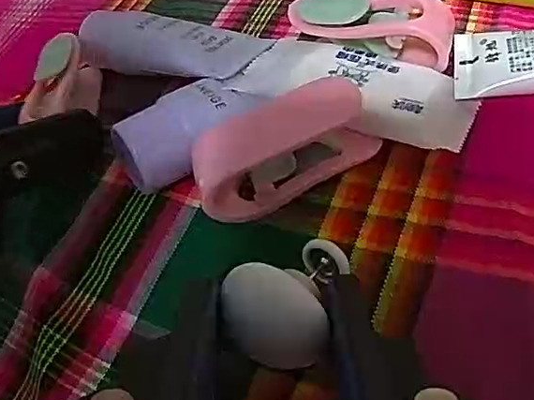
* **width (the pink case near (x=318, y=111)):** 1.0 in.
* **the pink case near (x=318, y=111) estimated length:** 1.7 in.
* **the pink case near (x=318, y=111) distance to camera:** 5.7 in.
